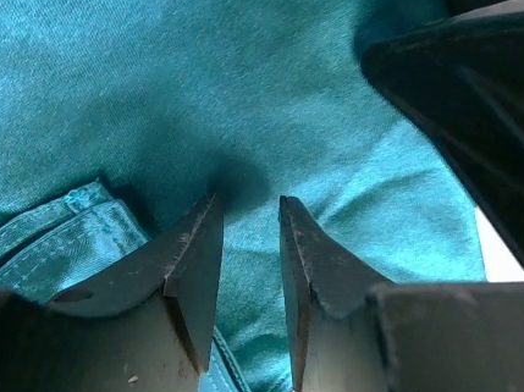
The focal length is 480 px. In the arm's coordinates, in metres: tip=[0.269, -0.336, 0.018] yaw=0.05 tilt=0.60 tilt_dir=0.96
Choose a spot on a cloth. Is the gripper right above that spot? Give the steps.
Cloth: pixel (147, 21)
Where the gripper would land: (241, 192)
Offset right in the image ≈ -0.024 m
Offset up in the image ≈ 0.057 m
Image right, in the arm's axes = (cos(yaw), sin(yaw)) = (cos(0.05), sin(0.05)) = (0.999, 0.050)
Image up, in the arm's axes = (-sin(yaw), cos(yaw)) = (-0.050, 0.999)
Move = offset right × image right + offset up × image up = -0.024 × (0.999, 0.050) + 0.057 × (-0.050, 0.999) = (-0.027, 0.056) m
Target = tip + move = (0.269, -0.336) + (-0.027, 0.056) = (0.242, -0.280) m
Distance to move = √((-0.027)² + 0.056²) = 0.062 m
Lined up (within 0.02 m)? 0.062 ≥ 0.02, so no
